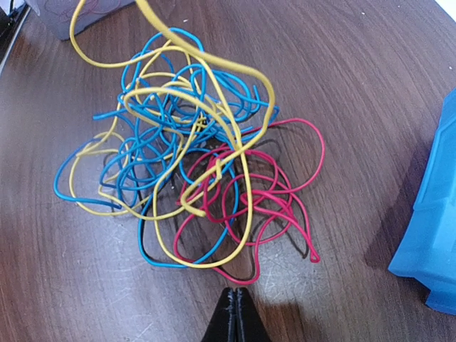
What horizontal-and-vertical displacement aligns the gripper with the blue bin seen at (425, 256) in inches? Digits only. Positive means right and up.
3.5, 0.7
